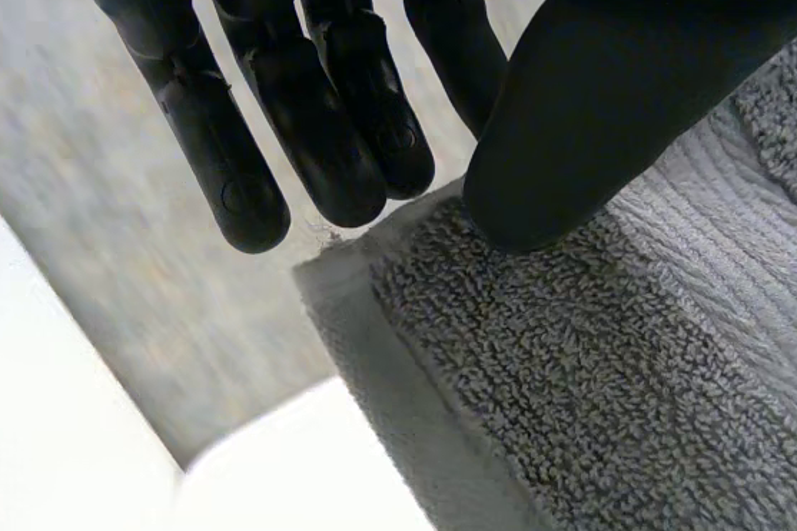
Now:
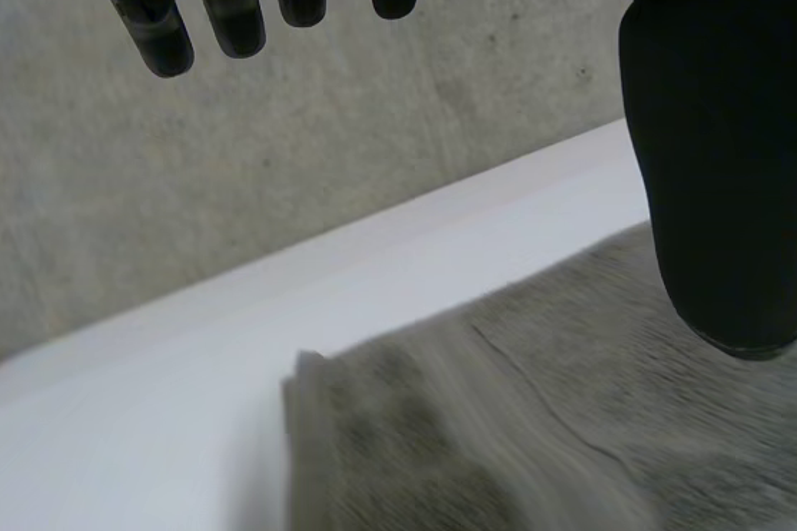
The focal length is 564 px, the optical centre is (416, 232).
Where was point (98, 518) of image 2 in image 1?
out of view
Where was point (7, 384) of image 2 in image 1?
[219, 480]
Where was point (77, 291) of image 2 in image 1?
[253, 385]
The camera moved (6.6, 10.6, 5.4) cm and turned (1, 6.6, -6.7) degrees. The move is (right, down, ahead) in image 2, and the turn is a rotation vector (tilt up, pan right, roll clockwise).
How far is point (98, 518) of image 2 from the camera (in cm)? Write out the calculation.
Match in image 1: out of view, so can't triangulate
Depth ≈ 26.6 cm
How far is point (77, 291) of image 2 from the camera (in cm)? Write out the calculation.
Match in image 1: (253, 385)
Lens distortion: small
Without the rotation = (253, 385) rotated by (-1, -6.6, 6.7) degrees = (160, 378)
Parallax in y = 378 − 291 = 87 px
Pixels from centre = 378 − 232 = 146 px
Depth = (focal length × move down − pixels from centre × move ahead) ÷ parallax = (564 × 10.6 − 146 × 5.4) ÷ 87 = (5978.4 − 788.4) ÷ 87 = 5190 ÷ 87 = 59.7 cm
